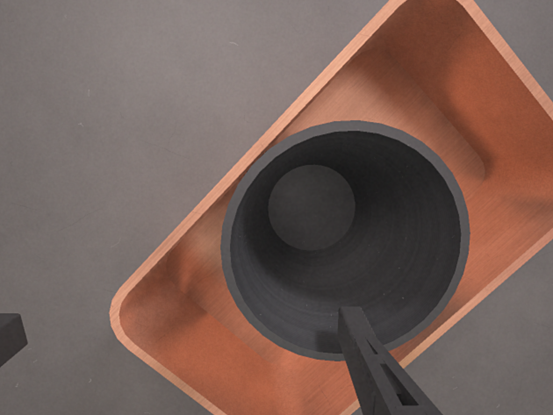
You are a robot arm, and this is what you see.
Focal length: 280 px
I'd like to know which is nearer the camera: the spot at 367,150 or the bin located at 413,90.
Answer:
the spot at 367,150
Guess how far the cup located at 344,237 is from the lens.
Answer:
about 162 millimetres
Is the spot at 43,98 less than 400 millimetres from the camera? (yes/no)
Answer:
yes
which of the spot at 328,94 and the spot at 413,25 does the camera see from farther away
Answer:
the spot at 328,94
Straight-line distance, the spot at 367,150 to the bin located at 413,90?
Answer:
about 80 millimetres
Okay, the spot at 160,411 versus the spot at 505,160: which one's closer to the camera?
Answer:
the spot at 505,160
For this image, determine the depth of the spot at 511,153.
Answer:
about 139 millimetres
